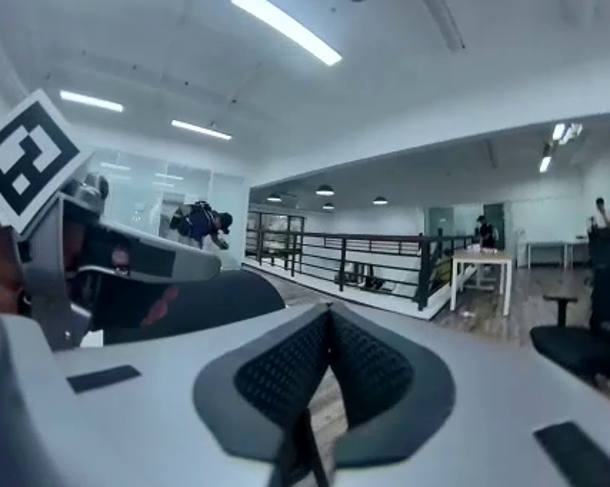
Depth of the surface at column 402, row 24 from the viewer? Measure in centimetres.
Depth: 170.1 cm.
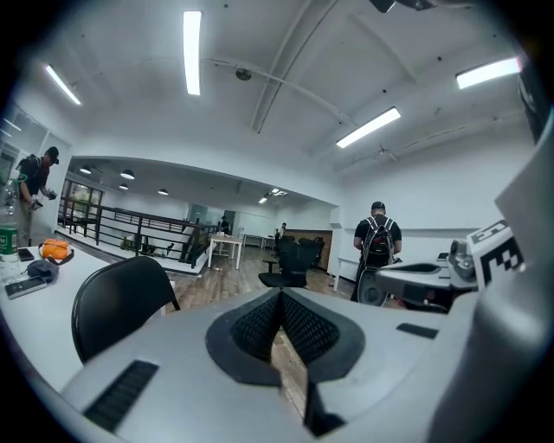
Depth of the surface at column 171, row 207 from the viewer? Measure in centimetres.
Depth: 455.0 cm.
